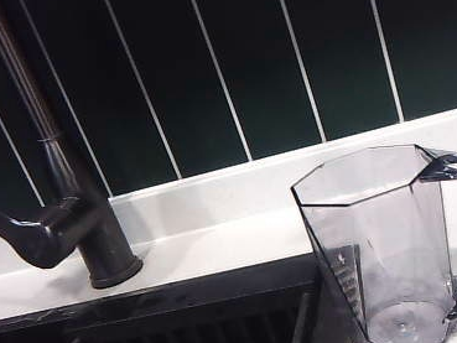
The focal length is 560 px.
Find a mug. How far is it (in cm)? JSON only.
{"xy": [390, 260], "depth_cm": 28.3}
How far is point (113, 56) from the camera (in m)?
0.533
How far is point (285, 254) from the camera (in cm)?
47.7
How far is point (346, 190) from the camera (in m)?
0.316
